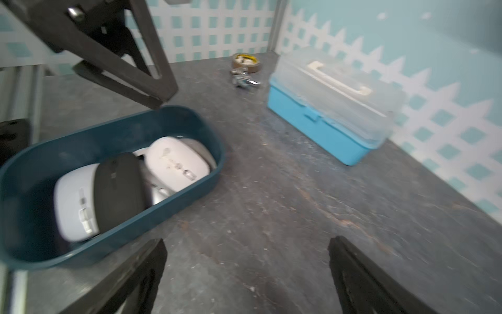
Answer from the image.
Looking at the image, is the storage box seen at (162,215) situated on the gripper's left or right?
Left.

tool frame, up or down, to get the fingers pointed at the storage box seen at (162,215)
Down.

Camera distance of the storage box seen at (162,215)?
~9.2 inches.

